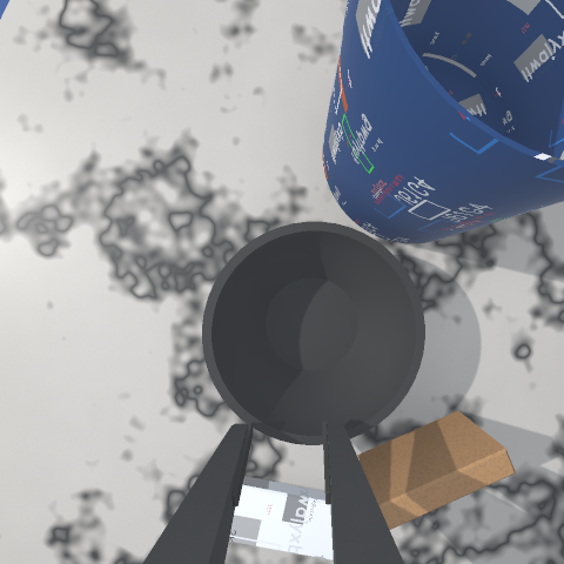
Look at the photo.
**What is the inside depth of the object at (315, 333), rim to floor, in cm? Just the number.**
3.0

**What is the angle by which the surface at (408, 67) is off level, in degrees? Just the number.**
90

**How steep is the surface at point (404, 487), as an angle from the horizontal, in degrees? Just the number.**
89

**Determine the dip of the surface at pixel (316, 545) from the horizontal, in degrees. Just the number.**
0

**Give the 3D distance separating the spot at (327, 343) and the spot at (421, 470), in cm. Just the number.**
6.1

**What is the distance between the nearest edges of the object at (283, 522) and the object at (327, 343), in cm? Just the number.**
4.0

